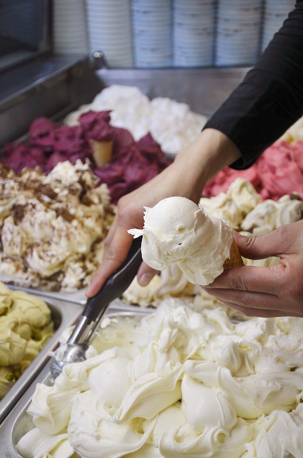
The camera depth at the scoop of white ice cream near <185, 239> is 533 mm.
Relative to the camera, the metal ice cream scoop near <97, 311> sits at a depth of 678 mm.
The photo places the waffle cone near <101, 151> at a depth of 980 mm.
